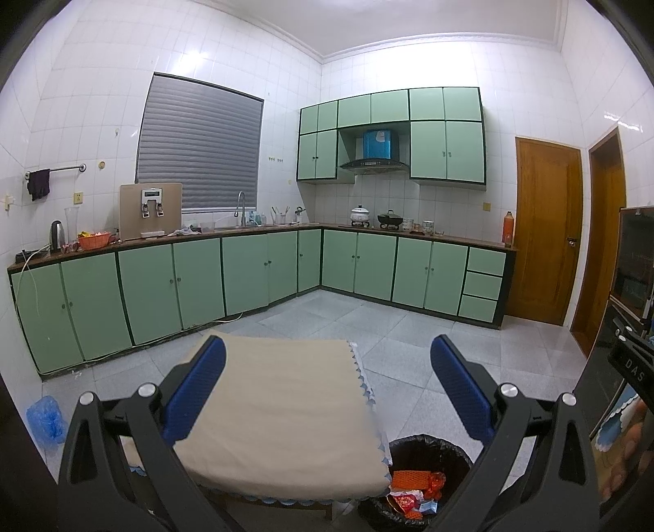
How much distance separates the camera from the brown counter seen at (409, 234)? No need to be exact.

8 ft

What's the depth to the surface at (334, 275)? No need to be exact.

10 ft

What is the depth value of the range hood seen at (373, 165)? No need to be exact.

8 ft

How far does the camera sit from the red flask seen at (507, 230)? No need to be exact.

7 ft

which one is more distant the tap seen at (243, 215) or the black-lined trash bin seen at (430, 445)

the tap

